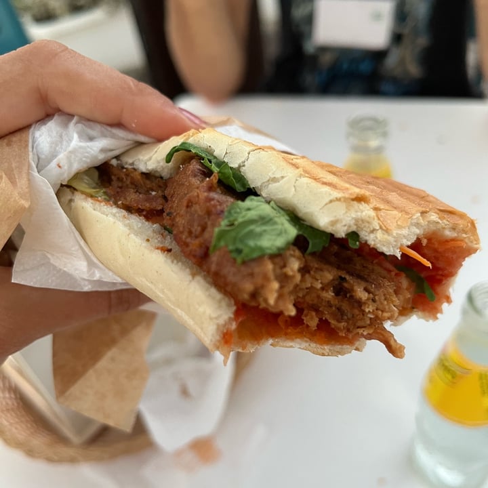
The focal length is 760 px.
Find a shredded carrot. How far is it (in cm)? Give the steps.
Location: (415, 255)
Opposite edges: (400, 246), (431, 266)
Apparent size = √((431 − 400)² + (266 − 246)²) = 37 px
Real size ≈ 1.4 cm
Depth = focal length × real size / apparent size = 760 × 1.4 / 37 = 28.8 cm
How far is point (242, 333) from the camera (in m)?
0.282
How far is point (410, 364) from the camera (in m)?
0.396
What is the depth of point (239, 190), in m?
0.295
